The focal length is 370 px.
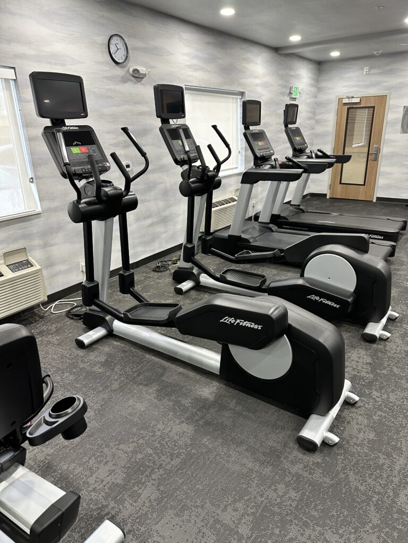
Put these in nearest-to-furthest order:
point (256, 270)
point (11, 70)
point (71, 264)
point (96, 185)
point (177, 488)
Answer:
point (177, 488) < point (96, 185) < point (11, 70) < point (71, 264) < point (256, 270)

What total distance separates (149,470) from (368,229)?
3.95 m

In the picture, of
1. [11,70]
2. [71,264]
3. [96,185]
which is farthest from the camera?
[71,264]

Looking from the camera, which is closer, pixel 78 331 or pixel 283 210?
pixel 78 331

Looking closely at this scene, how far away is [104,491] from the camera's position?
66.2 inches

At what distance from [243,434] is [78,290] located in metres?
2.47

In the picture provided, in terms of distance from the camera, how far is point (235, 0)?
12.5 ft

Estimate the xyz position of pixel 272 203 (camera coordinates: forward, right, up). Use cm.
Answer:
(499, 91, 91)

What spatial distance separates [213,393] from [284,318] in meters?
0.75

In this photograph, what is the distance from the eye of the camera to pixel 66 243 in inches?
142

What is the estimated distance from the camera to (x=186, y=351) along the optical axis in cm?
249

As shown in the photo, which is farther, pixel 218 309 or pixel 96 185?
pixel 96 185

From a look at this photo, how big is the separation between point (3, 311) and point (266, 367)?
220 centimetres

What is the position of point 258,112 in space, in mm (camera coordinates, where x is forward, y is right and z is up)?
(4555, 672, 1952)

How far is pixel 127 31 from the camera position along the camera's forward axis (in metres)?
3.81

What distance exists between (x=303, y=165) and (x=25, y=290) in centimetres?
340

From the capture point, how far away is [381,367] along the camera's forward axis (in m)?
2.52

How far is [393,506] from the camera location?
1.58 metres

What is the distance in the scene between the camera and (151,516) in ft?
5.11

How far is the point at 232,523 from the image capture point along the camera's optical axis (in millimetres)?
1523

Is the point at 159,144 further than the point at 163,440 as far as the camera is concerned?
Yes

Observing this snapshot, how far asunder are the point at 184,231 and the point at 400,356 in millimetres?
3203

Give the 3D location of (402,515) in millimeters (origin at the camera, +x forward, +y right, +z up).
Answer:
(1542, 824, -1013)
